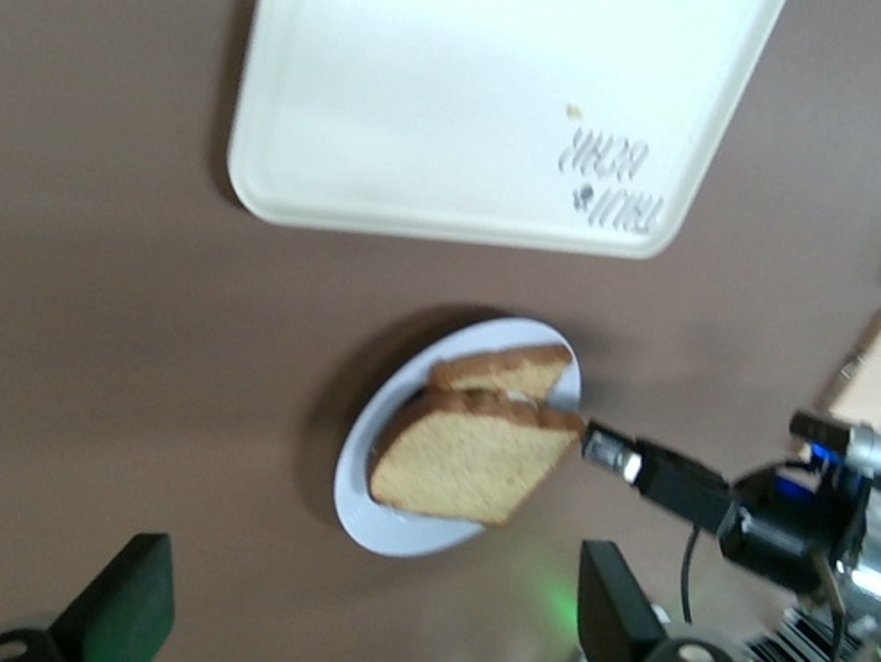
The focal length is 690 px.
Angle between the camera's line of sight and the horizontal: 44°
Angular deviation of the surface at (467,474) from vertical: 74°
